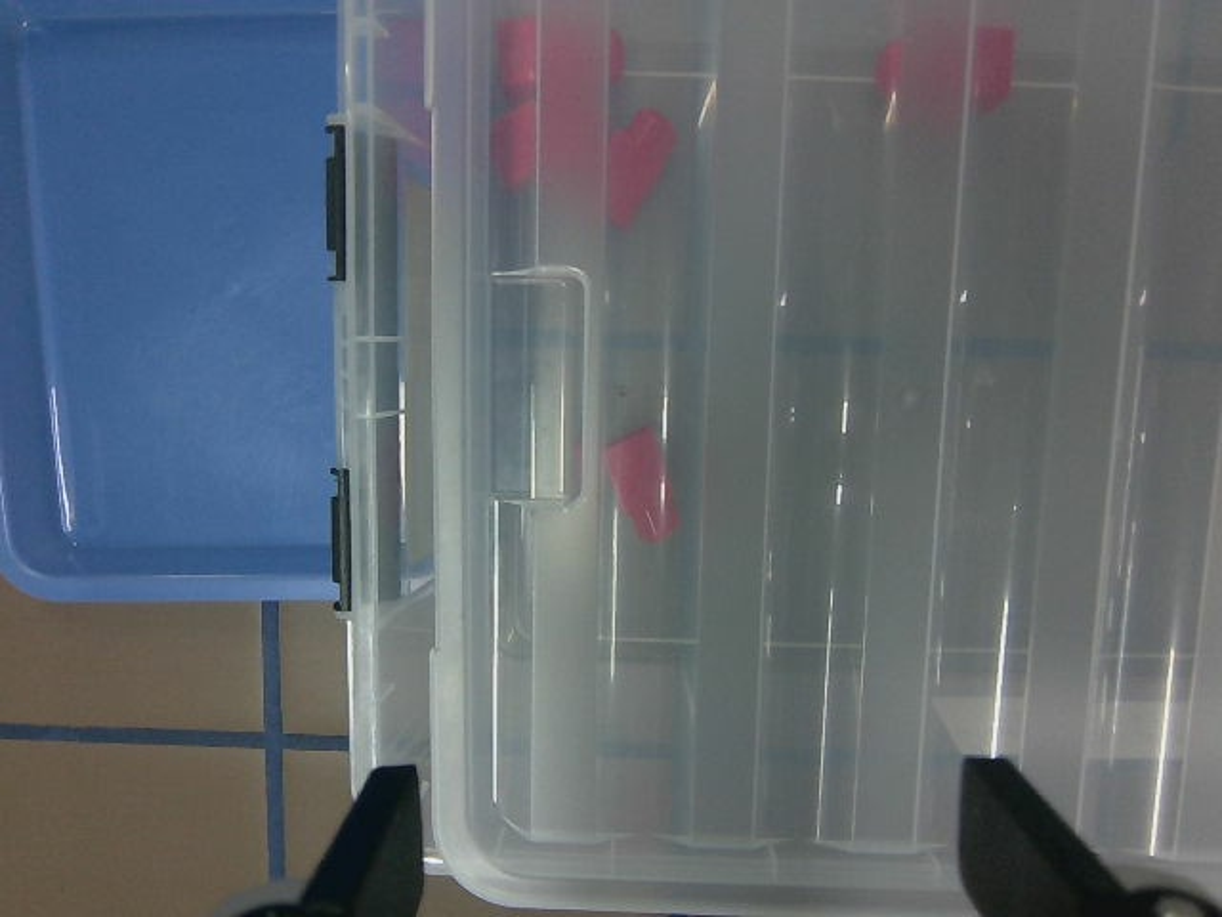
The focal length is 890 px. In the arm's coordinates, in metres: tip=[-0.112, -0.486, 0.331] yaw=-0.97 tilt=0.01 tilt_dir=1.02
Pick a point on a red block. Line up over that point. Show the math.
Red block: at (655, 520)
Going straight down, the gripper lands at: (647, 507)
Offset right in the image ≈ -0.002 m
Offset up in the image ≈ 0.031 m
Image right, in the arm's axes = (cos(yaw), sin(yaw)) = (cos(-0.97), sin(-0.97)) = (0.565, -0.825)
Image up, in the arm's axes = (-sin(yaw), cos(yaw)) = (0.825, 0.565)
Move = offset right × image right + offset up × image up = -0.002 × (0.565, -0.825) + 0.031 × (0.825, 0.565) = (0.024, 0.019) m
Target = tip + move = (-0.112, -0.486) + (0.024, 0.019) = (-0.088, -0.467) m
Length of the move = √(0.024² + 0.019²) = 0.031 m
Already lined up (within 0.02 m)? 0.031 ≥ 0.02, so no
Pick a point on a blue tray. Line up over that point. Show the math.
Blue tray: at (167, 377)
Going straight down, the gripper lands at: (647, 507)
Offset right in the image ≈ -0.258 m
Offset up in the image ≈ 0.076 m
Image right, in the arm's axes = (cos(yaw), sin(yaw)) = (cos(-0.97), sin(-0.97)) = (0.565, -0.825)
Image up, in the arm's axes = (-sin(yaw), cos(yaw)) = (0.825, 0.565)
Move = offset right × image right + offset up × image up = -0.258 × (0.565, -0.825) + 0.076 × (0.825, 0.565) = (-0.083, 0.256) m
Target = tip + move = (-0.112, -0.486) + (-0.083, 0.256) = (-0.195, -0.230) m
Length of the move = √((-0.083)² + 0.256²) = 0.269 m
Already lined up (within 0.02 m)? 0.269 ≥ 0.02, so no
